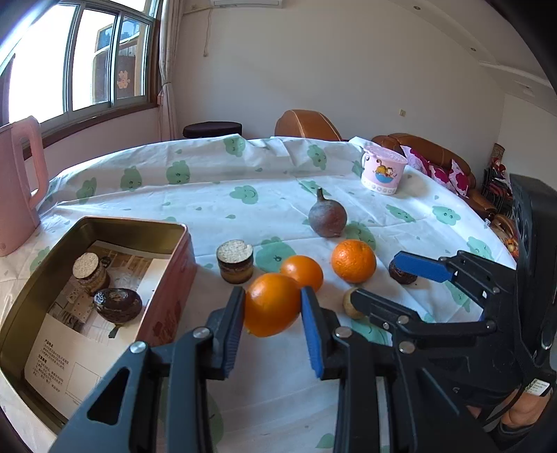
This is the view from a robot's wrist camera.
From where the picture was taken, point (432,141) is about 88.2 in away.
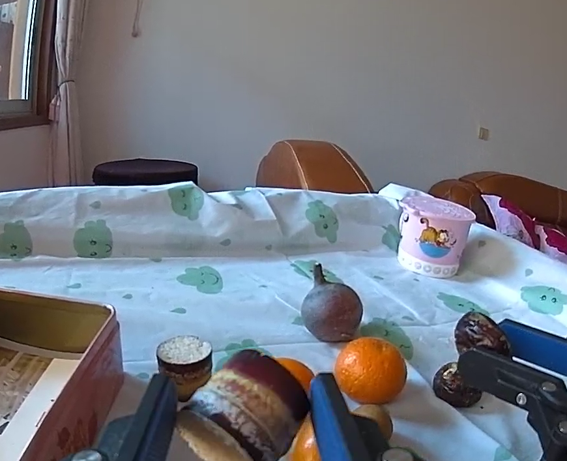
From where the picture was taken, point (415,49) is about 98.0 in away.
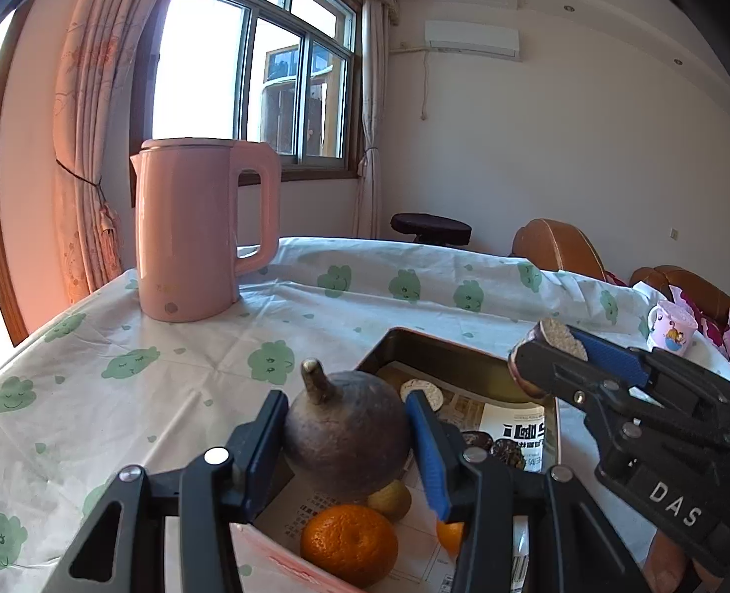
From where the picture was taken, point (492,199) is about 89.1 in away.
